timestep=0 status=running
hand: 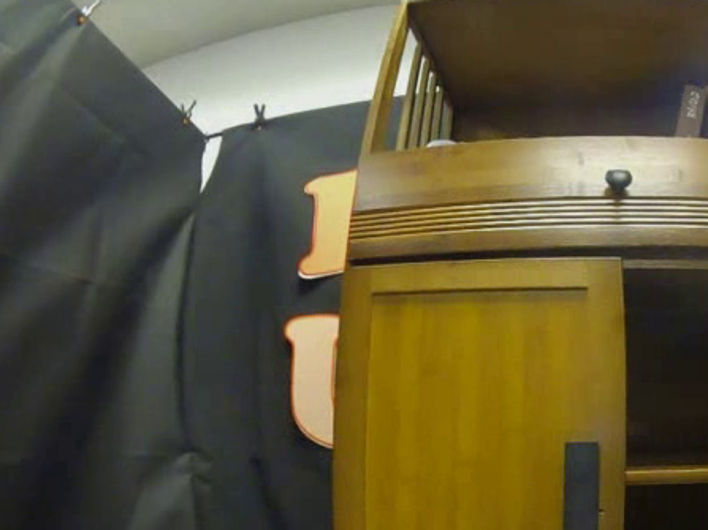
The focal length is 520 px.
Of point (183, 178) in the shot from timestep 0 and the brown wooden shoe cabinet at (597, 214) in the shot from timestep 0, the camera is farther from point (183, 178) in the shot from timestep 0.
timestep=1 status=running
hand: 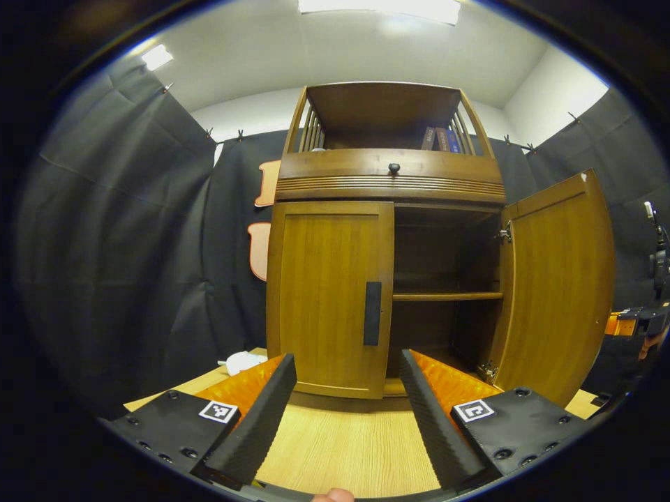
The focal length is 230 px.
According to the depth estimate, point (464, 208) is 446 millimeters from the camera.
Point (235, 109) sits 1995 millimeters from the camera.
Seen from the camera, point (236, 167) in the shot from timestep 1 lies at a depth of 1178 millimeters.
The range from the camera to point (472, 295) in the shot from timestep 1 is 416 millimeters.
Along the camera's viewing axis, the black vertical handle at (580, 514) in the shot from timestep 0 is 337 millimeters out.
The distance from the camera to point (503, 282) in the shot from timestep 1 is 409 millimeters.
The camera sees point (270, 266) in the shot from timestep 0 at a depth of 1251 millimeters.
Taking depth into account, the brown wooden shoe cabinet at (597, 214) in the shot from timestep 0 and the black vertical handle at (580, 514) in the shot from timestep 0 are 328 millimeters apart.
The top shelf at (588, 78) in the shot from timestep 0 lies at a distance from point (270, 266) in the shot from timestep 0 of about 856 millimeters.
